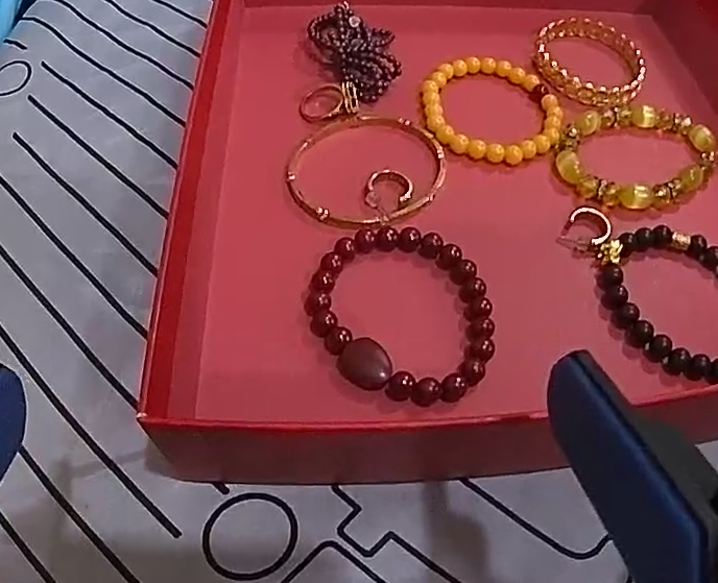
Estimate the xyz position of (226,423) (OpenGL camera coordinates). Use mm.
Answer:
(-27, -29, -132)

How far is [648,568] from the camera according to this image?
7.8 cm

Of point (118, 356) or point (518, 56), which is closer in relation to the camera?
point (118, 356)

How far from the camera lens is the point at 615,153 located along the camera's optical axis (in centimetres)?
25.0

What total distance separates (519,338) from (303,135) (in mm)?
116

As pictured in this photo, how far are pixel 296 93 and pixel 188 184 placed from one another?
0.101m

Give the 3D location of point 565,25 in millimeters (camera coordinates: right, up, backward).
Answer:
(107, 128, -291)

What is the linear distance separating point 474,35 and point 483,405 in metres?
0.185

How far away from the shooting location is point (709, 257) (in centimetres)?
21.7

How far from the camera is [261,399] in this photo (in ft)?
0.616

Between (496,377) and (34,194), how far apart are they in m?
0.181

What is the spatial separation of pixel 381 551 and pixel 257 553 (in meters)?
0.033

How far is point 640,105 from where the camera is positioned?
269 millimetres

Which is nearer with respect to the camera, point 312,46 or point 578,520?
point 578,520

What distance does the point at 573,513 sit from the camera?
0.569 feet

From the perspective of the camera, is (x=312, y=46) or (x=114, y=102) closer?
(x=114, y=102)

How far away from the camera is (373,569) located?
16.4cm

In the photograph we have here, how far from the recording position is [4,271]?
0.672 ft

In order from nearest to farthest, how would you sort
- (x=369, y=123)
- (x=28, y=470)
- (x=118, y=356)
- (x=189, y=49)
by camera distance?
1. (x=28, y=470)
2. (x=118, y=356)
3. (x=369, y=123)
4. (x=189, y=49)

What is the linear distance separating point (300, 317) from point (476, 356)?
5.7 centimetres

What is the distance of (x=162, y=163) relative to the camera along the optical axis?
0.778 ft

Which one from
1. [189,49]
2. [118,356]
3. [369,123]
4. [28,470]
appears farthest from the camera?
[189,49]

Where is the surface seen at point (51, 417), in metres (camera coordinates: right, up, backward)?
(-0.092, -0.042, -0.179)
